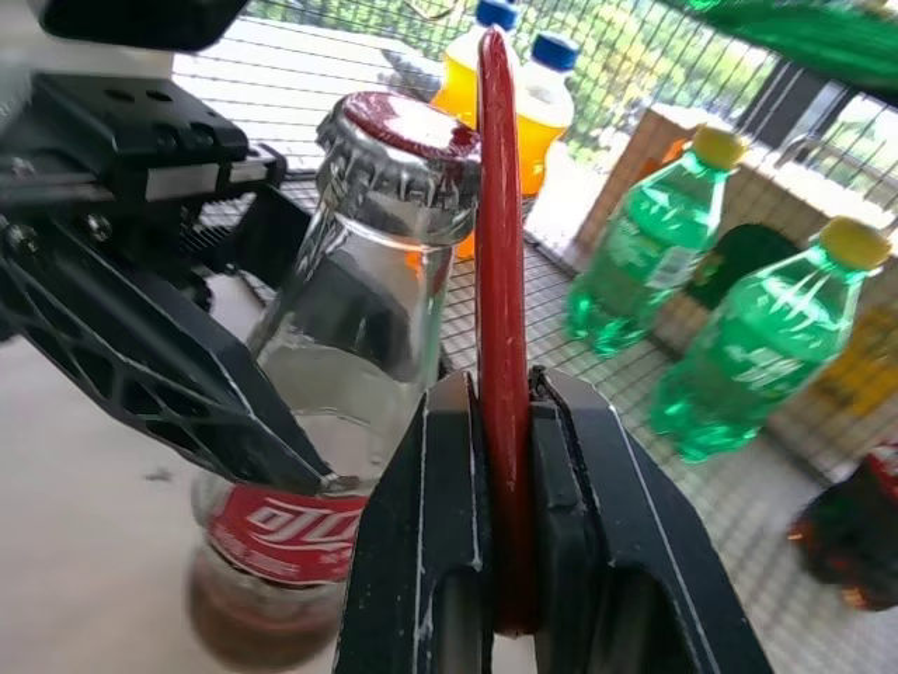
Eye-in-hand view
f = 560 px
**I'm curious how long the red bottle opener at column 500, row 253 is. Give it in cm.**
It comes to about 9 cm.

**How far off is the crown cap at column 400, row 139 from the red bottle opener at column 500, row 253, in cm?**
Roughly 4 cm.

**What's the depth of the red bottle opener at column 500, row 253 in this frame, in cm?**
Around 8 cm.

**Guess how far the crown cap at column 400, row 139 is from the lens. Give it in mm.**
I'd say 100 mm.

